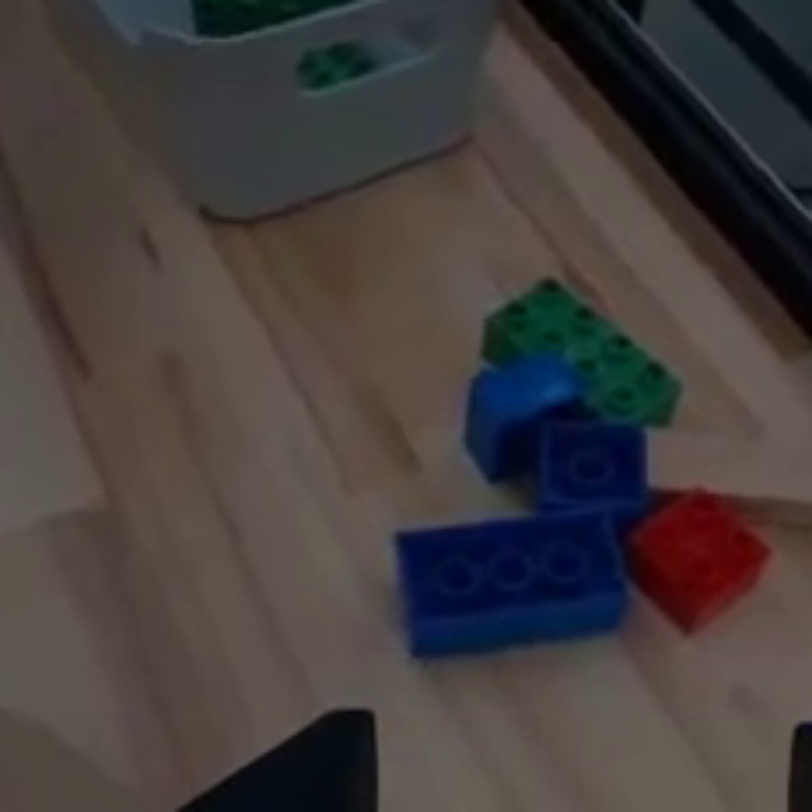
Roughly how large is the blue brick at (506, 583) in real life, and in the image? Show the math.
Real size: about 6.5 cm
Edge pixels: (404, 596), (623, 569)
Size in the image = sqrt((623 - 404)^2 + (596 - 569)^2) = 221 px
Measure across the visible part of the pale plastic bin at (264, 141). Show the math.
Real size: about 14.7 cm
Edge pixels: (92, 75), (477, 75)
Size in the image = 477 - 92 = 385 px
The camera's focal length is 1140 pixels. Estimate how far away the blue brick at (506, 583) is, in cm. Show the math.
Distance from the camera = focal length * real size / size in the image = 1140 * 6.5 / 221 = 33.5 cm
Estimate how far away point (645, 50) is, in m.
0.475
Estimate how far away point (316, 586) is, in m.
0.349
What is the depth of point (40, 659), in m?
0.328
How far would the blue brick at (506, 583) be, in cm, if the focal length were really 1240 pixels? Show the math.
Distance from the camera = focal length * real size / size in the image = 1240 * 6.5 / 221 = 36.5 cm
